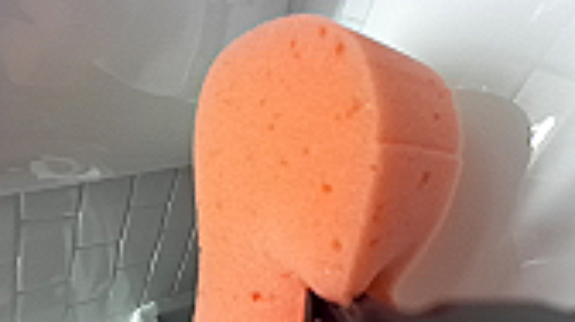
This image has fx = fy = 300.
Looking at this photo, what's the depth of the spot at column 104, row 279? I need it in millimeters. I'd estimate 636 millimeters.
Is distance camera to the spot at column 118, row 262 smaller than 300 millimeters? no
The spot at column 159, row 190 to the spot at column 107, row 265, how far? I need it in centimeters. About 20 centimeters.
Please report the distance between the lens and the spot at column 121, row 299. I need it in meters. Estimated at 0.70 meters.
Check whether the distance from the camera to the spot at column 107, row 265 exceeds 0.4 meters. yes
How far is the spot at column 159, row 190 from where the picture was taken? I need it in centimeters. That's 59 centimeters.
